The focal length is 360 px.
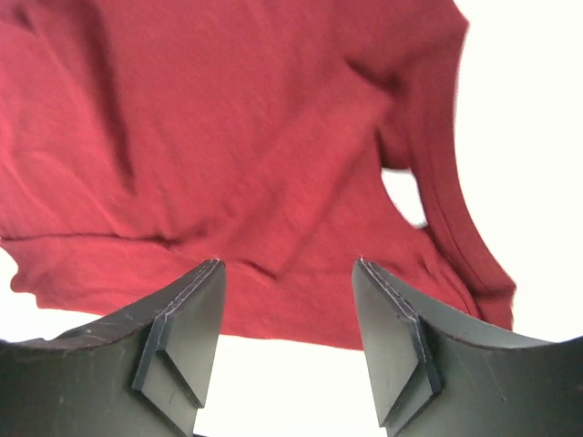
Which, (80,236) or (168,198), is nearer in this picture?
(168,198)

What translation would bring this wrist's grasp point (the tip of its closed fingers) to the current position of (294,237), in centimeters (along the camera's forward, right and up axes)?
(12.8, 0.7, 0.3)

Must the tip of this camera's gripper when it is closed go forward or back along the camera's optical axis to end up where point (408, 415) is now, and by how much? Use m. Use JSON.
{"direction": "back", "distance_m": 0.058}

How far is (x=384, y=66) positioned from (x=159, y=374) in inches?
7.14

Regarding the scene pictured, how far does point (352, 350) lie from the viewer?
30.9 cm

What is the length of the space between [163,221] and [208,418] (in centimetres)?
31.8

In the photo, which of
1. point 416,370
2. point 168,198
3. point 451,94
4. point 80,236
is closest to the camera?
point 416,370

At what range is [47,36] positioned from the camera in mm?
285

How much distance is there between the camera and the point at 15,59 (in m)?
0.317

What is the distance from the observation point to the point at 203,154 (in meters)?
0.277

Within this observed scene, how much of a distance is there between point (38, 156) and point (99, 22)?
0.189 metres

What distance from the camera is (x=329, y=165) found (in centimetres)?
23.6

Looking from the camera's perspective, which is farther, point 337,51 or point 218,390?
point 218,390

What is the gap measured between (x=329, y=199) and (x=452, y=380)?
0.187m

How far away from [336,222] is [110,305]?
35.7cm

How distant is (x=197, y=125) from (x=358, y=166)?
0.124 meters

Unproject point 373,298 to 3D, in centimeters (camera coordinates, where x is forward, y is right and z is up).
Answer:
(12.7, 2.9, -2.9)

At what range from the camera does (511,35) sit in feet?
0.541

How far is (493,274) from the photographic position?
0.224m

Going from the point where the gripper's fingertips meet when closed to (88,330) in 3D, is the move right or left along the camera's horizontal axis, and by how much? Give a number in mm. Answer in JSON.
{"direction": "left", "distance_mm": 39}

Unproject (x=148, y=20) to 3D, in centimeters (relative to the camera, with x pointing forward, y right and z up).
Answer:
(24.3, -9.7, 13.5)

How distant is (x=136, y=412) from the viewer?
7.2 cm

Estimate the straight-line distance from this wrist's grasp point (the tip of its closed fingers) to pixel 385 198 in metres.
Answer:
0.108

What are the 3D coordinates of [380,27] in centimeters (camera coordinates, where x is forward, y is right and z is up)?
(18.5, 4.7, 9.9)

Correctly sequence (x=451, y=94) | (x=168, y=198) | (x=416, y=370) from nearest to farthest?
(x=416, y=370)
(x=451, y=94)
(x=168, y=198)

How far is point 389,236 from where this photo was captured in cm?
24.2

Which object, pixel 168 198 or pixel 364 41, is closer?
pixel 364 41
